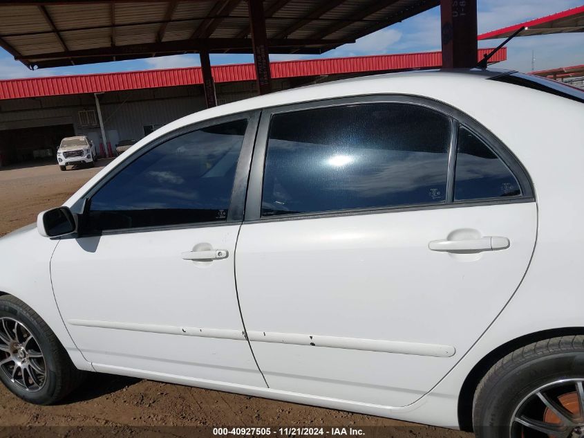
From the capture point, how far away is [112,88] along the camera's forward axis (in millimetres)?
27562

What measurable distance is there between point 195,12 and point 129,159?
10061mm

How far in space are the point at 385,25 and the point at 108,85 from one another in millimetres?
20425

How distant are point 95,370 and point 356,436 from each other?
4.96ft

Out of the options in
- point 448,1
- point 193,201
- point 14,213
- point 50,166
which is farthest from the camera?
point 50,166

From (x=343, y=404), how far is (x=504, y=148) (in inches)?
49.1

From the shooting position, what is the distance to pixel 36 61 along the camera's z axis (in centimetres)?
1338

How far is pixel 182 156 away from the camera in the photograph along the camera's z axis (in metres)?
2.29

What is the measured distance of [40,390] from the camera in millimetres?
2650

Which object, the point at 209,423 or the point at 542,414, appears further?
the point at 209,423

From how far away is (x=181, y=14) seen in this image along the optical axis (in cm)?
1105

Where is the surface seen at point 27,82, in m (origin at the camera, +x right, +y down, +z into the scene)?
(-16.10, -8.30, 26.61)

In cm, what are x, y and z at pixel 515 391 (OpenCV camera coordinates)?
(80, 61, 156)

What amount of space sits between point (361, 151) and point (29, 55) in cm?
1440

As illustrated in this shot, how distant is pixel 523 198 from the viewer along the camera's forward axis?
1532mm

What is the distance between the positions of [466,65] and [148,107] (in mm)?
28630

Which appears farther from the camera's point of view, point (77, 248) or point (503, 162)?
point (77, 248)

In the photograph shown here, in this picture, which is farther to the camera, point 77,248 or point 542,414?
point 77,248

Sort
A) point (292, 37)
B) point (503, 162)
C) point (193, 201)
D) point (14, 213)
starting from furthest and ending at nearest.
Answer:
point (292, 37)
point (14, 213)
point (193, 201)
point (503, 162)

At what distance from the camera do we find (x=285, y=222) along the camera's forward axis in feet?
6.19

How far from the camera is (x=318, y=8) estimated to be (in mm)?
11484

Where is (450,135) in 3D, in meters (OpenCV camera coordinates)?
(0.61, -0.32, 1.68)

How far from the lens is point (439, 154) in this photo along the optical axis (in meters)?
1.70
